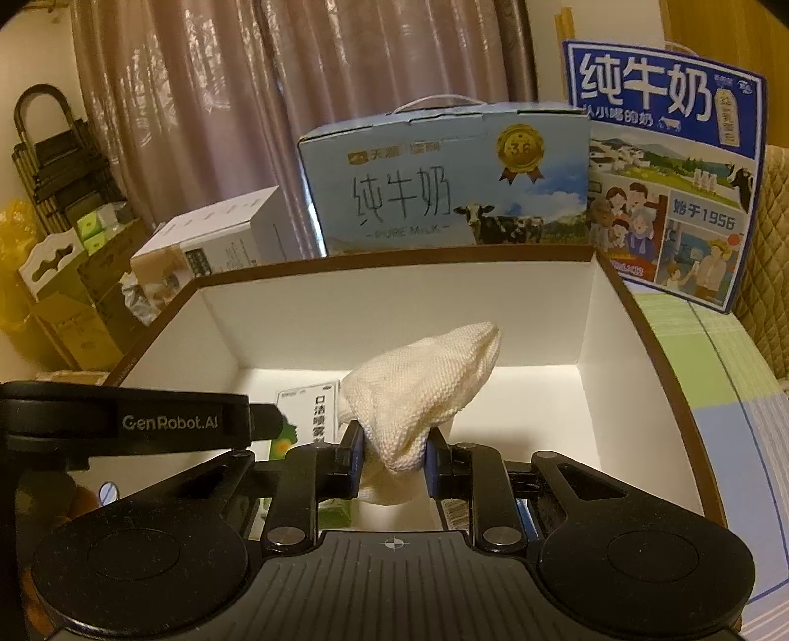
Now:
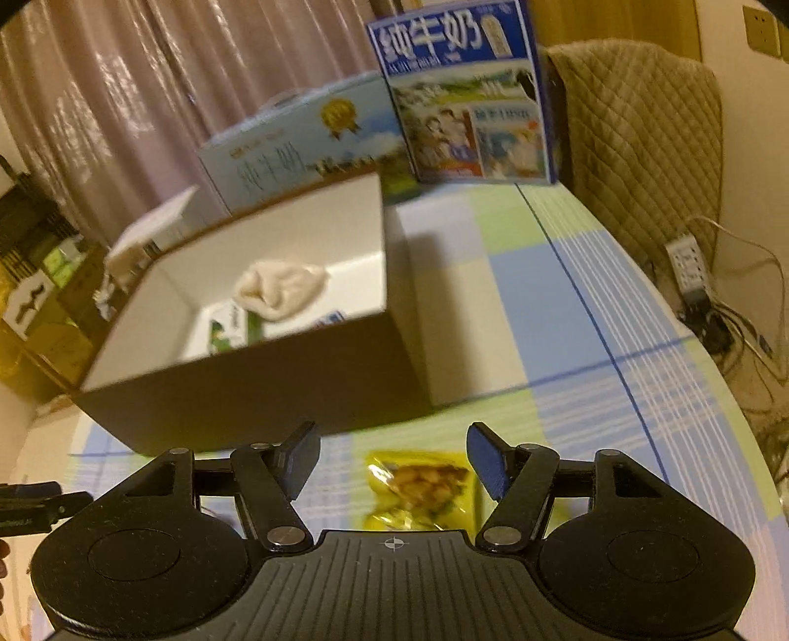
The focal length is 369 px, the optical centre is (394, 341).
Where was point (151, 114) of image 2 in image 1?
[230, 91]
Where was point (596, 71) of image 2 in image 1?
[774, 184]
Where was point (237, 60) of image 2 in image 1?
[339, 55]
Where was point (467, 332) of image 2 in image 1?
hidden
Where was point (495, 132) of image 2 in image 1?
[689, 234]
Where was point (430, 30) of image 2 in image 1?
[651, 78]
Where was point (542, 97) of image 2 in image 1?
[754, 210]
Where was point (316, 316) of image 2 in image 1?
hidden
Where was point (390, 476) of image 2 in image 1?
out of view
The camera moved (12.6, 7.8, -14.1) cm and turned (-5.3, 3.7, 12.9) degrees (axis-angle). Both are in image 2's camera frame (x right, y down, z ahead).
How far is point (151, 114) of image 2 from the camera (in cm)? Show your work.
Match in image 1: (230, 91)
Lens distortion: too large to triangulate
Depth ≈ 104.3 cm
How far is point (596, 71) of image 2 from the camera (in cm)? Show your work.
Match in image 1: (774, 184)
Lens distortion: too large to triangulate
Depth ≈ 41.2 cm
